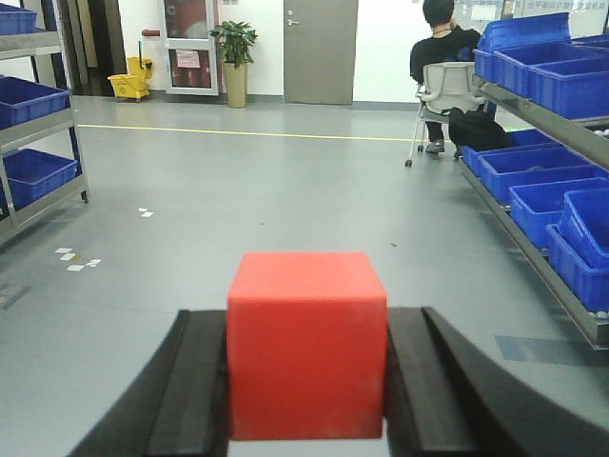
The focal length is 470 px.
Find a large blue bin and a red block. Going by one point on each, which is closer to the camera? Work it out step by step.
Large blue bin: pixel (593, 245), depth ≈ 146.4 cm
Red block: pixel (307, 324), depth ≈ 9.2 cm
Compare the depths: 9.2 < 146.4
Answer: red block
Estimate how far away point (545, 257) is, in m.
1.798
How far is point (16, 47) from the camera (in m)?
2.198
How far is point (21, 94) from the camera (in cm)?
254.7
